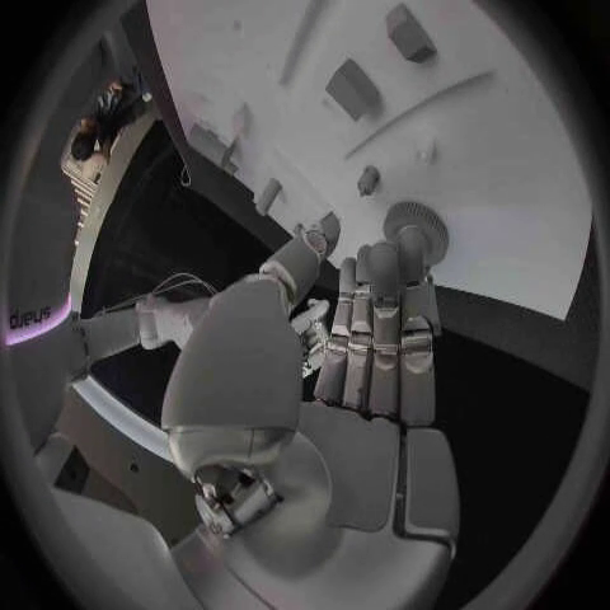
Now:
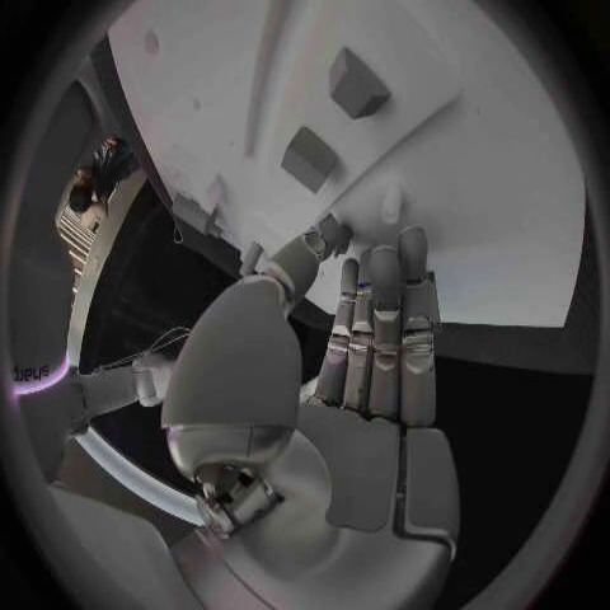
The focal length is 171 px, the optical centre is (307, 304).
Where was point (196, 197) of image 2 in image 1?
[215, 128]
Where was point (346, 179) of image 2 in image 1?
[384, 117]
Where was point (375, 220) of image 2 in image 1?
[404, 166]
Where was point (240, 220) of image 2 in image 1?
[260, 155]
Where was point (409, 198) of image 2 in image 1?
[440, 149]
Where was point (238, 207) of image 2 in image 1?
[260, 140]
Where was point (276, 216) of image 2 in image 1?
[302, 150]
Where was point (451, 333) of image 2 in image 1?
[456, 303]
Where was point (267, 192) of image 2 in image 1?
[297, 123]
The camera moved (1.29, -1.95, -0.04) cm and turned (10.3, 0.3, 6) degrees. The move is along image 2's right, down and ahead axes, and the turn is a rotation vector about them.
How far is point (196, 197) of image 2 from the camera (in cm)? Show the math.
Same point in image 1: (215, 128)
Lens distortion: too large to triangulate
Estimated depth ≈ 17.1 cm
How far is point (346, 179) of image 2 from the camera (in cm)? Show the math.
Same point in image 1: (384, 117)
Lens distortion: too large to triangulate
Estimated depth ≈ 8.2 cm
